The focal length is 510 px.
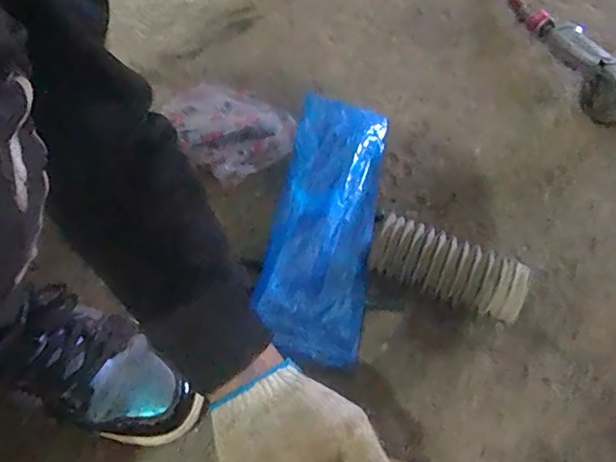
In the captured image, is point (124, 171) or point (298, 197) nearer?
point (124, 171)

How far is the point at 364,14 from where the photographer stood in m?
0.804

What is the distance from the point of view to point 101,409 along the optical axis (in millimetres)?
408

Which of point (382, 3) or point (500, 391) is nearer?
point (500, 391)

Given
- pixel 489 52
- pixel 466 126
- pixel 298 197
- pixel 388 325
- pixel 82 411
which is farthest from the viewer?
pixel 489 52

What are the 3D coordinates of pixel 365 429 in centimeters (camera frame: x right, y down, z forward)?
(3.8, 13.0, 33.2)

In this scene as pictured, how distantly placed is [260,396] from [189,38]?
61.7 cm

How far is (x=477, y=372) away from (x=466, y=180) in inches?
9.36

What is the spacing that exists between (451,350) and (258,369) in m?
0.205

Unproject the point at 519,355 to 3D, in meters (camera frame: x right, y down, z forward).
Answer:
(0.196, 0.115, 0.462)

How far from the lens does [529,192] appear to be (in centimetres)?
58.2

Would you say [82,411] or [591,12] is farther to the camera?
[591,12]

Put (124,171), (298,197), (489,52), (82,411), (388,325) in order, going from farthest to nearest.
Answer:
(489,52) > (298,197) > (388,325) > (82,411) > (124,171)

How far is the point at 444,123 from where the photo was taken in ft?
2.165

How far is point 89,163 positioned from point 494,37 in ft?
2.042

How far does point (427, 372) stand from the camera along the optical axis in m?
0.458

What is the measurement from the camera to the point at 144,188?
346 millimetres

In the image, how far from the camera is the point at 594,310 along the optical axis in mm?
491

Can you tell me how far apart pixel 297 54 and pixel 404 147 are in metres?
0.238

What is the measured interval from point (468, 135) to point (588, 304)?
0.254 metres

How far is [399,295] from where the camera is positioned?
0.500m

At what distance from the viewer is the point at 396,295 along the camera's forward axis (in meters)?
0.501

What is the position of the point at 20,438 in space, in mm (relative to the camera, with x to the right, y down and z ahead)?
(-238, 172, 429)
